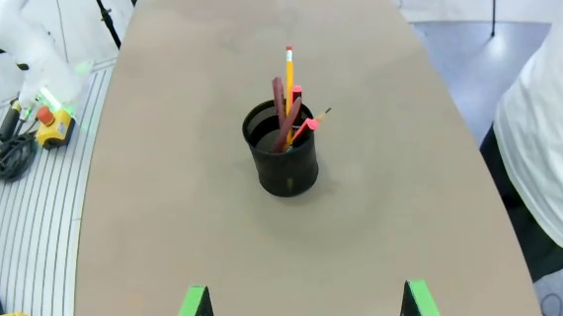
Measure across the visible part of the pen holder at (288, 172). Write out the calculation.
Real span: about 12.2 cm
Edges: (267, 102), (299, 193)
Span in pixels = sqrt((299 - 267)^2 + (193 - 102)^2) = 96 px
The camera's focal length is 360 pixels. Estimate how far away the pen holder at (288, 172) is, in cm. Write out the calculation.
Depth = focal length * real span / span in pixels = 360 * 12.2 / 96 = 45.8 cm
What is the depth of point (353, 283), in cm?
40.6
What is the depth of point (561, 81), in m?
0.406
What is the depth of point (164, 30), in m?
0.697
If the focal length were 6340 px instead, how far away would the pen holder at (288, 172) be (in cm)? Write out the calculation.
Depth = focal length * real span / span in pixels = 6340 * 12.2 / 96 = 805.7 cm
